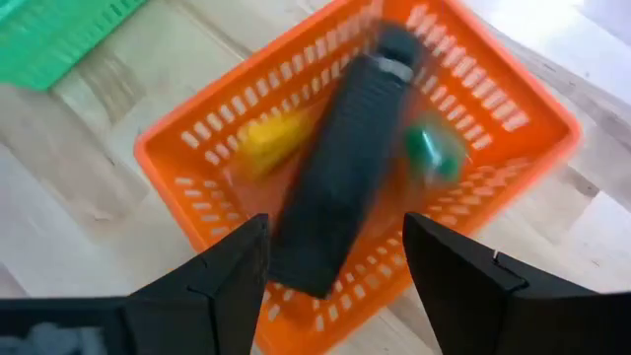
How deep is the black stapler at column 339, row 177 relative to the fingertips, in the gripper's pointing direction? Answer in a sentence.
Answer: The forward offset of the black stapler at column 339, row 177 from the gripper's fingertips along the tool axis is 0.046 meters.
